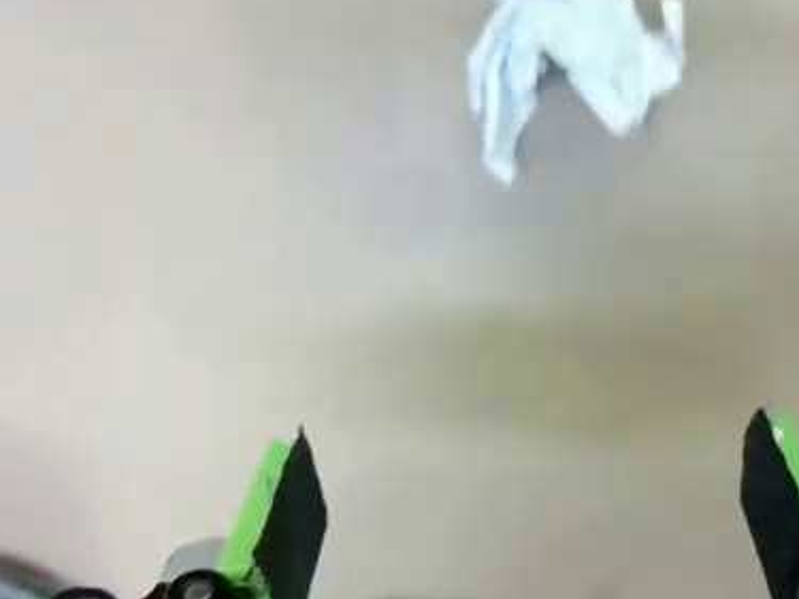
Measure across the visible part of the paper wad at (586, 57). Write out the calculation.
Physical size: about 6.1 cm
Edges: (468, 62), (685, 53)
Size in pixels = sqrt((685 - 468)^2 + (62 - 53)^2) = 217 px
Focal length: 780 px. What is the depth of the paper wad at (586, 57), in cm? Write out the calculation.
Distance from the camera = focal length * physical size / size in pixels = 780 * 6.1 / 217 = 21.9 cm
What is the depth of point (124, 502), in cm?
24.8
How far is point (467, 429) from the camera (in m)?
0.234
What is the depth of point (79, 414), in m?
0.245
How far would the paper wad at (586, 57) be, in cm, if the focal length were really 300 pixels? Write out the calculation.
Distance from the camera = focal length * physical size / size in pixels = 300 * 6.1 / 217 = 8.4 cm
